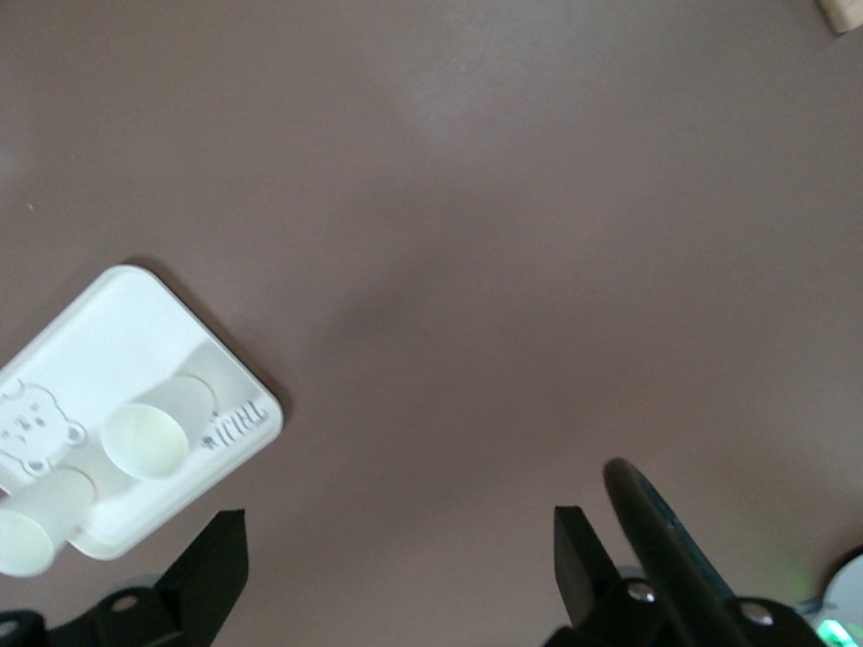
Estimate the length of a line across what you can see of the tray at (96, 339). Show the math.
Actual size: about 22.2 cm
Opposite edges: (36, 336), (192, 499)
Apparent size = sqrt((192 - 36)^2 + (499 - 336)^2) = 226 px
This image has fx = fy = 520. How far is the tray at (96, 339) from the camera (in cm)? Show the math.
Depth = focal length * actual size / apparent size = 520 * 22.2 / 226 = 51.1 cm
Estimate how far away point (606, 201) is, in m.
0.450
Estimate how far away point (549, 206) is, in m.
0.453
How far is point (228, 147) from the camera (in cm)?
44.2
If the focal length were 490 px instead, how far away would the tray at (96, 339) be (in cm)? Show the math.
Depth = focal length * actual size / apparent size = 490 * 22.2 / 226 = 48.1 cm
